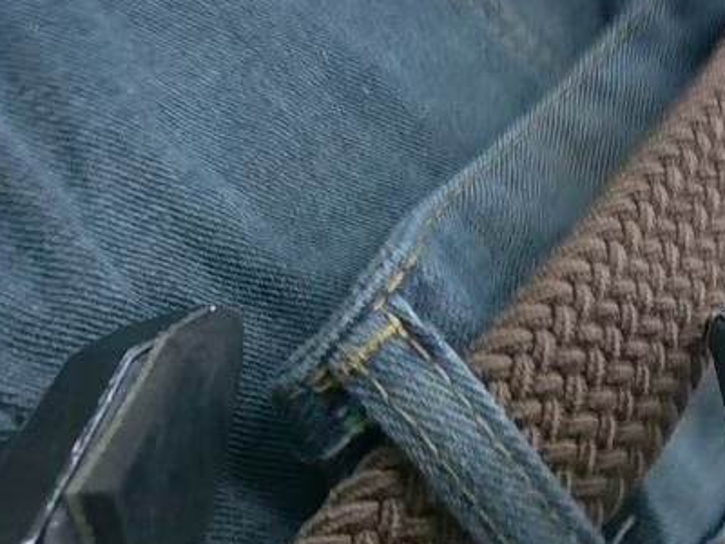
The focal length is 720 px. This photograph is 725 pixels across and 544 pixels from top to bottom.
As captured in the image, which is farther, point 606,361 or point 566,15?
point 566,15

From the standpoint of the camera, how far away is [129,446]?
0.063 metres

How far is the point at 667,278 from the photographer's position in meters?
0.097

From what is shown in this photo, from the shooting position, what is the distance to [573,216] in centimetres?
11.9

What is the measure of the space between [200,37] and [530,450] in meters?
0.082

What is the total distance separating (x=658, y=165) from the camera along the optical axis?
0.353 ft

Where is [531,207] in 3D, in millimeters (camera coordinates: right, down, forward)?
(27, -10, 116)

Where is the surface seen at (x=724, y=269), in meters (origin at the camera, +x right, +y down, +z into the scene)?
(0.053, -0.001, 0.102)

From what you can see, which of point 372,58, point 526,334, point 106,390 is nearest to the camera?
point 106,390

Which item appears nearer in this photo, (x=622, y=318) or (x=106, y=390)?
(x=106, y=390)

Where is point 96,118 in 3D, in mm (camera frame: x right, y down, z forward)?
(-36, -21, 103)

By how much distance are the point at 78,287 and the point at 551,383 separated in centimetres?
6.0

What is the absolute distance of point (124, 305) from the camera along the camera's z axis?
0.309 feet

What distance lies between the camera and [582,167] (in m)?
0.127

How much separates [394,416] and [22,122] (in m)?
0.062

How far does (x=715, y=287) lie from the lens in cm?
9.9

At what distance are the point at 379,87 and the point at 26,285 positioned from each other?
2.74 inches

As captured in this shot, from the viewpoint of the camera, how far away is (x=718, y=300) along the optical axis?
9.9cm

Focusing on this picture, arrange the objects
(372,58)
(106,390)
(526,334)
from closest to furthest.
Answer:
(106,390), (526,334), (372,58)

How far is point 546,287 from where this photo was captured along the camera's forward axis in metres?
0.093

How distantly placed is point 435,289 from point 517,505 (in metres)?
0.032

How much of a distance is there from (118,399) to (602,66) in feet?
0.373
